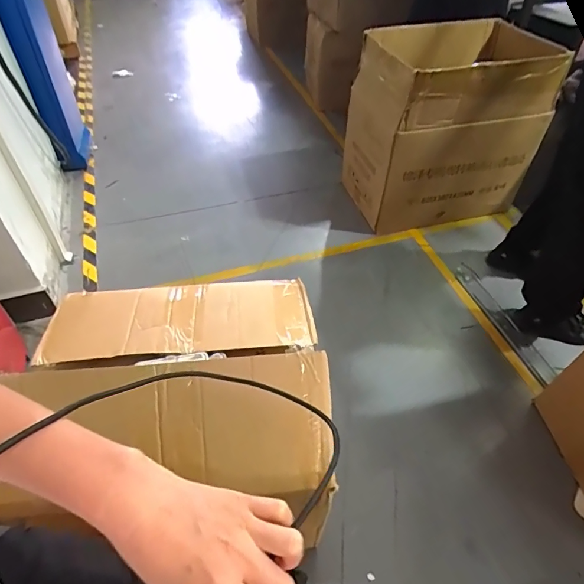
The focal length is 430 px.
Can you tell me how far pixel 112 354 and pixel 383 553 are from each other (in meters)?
0.702

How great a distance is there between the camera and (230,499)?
0.326m

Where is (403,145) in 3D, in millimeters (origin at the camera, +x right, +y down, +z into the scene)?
(358, -473, 1377)

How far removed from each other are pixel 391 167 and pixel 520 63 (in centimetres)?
46.1

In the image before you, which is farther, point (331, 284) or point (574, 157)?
point (331, 284)

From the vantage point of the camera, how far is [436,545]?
3.109ft

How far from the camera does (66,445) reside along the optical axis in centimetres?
30.5

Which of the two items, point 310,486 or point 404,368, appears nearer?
point 310,486

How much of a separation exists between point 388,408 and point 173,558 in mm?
972

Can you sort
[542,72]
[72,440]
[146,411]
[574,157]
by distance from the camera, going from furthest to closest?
[542,72] > [574,157] > [146,411] > [72,440]

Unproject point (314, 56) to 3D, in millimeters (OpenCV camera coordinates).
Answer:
(119, -1249, 2250)

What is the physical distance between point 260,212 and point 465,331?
2.856ft

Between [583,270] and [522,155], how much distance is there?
21.92 inches

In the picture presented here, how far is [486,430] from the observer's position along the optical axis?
1131mm

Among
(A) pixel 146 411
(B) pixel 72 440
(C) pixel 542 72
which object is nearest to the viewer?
(B) pixel 72 440

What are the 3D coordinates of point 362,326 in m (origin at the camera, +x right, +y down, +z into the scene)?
(0.228, 0.111, 1.395)

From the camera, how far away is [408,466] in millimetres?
1074

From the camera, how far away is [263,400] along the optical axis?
2.034 ft

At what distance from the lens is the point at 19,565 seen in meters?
0.391

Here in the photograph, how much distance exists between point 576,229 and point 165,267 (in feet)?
4.276

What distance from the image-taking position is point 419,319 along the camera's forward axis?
1381 millimetres

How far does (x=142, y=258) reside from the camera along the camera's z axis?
161.7 centimetres

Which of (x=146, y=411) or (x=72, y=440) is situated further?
(x=146, y=411)
